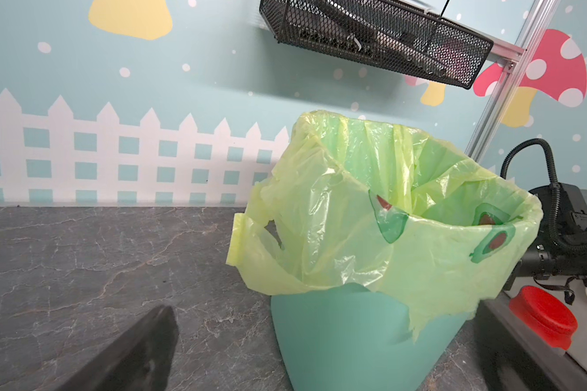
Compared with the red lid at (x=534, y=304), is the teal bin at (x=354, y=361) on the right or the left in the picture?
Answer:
Left.
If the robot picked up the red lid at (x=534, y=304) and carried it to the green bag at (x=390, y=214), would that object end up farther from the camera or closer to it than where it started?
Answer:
Closer.
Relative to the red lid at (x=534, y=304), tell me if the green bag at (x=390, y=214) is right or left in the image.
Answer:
Left.
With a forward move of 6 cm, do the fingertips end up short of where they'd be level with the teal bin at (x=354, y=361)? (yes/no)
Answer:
Yes.
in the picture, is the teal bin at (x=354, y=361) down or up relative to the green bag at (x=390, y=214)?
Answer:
Down.
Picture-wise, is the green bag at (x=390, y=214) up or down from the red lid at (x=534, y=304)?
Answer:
Up.
